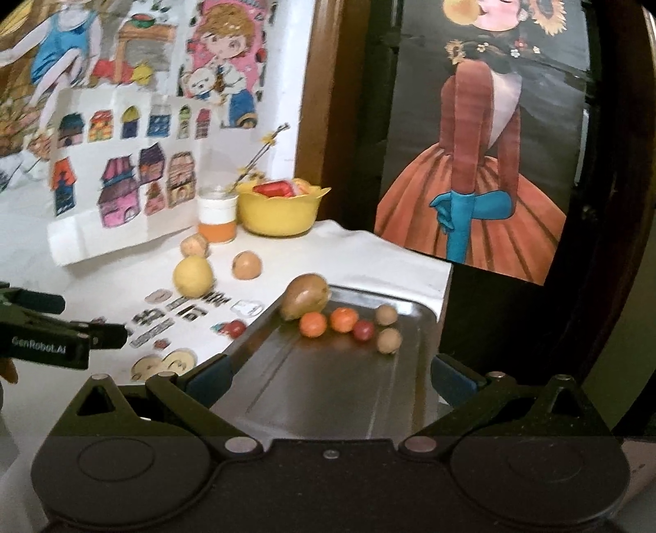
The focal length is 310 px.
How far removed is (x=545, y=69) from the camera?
1.859 feet

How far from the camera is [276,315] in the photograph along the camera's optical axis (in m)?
0.37

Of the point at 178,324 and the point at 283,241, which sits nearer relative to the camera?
the point at 178,324

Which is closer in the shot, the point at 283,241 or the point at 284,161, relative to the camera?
the point at 283,241

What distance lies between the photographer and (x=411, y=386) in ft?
0.92

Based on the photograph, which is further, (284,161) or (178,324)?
(284,161)

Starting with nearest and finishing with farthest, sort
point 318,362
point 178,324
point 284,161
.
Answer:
1. point 318,362
2. point 178,324
3. point 284,161

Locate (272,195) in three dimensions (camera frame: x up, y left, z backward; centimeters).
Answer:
(18.2, 12.2, -61.7)

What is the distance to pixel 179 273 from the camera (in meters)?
0.37

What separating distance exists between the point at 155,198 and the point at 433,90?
779 millimetres

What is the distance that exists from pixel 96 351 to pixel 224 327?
6.31 inches

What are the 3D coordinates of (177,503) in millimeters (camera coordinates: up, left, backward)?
(-36, 25, -36)

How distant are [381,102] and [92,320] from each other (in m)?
0.89

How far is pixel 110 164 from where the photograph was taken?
351 millimetres

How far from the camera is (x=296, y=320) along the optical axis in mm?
372

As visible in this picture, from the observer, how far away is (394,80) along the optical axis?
0.75 metres

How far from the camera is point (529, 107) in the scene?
0.64 metres

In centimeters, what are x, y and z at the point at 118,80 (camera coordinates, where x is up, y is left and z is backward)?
(30.9, 32.5, -30.4)

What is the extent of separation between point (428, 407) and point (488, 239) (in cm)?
75.1

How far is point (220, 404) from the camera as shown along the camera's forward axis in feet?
0.79

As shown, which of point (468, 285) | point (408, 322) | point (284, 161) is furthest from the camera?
point (468, 285)

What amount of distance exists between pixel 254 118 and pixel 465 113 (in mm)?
582

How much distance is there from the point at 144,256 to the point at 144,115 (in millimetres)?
246
